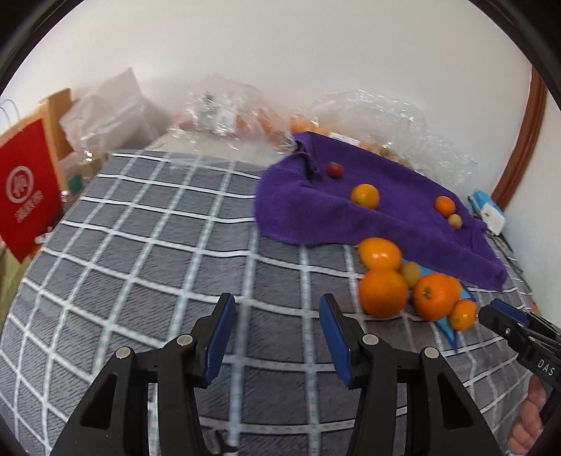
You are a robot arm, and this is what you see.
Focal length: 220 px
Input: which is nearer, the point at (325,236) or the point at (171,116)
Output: the point at (325,236)
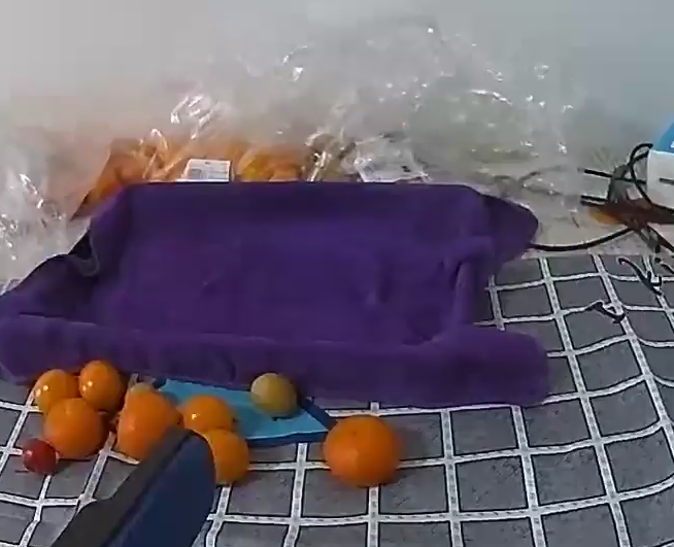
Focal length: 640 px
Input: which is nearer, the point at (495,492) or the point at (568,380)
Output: the point at (495,492)
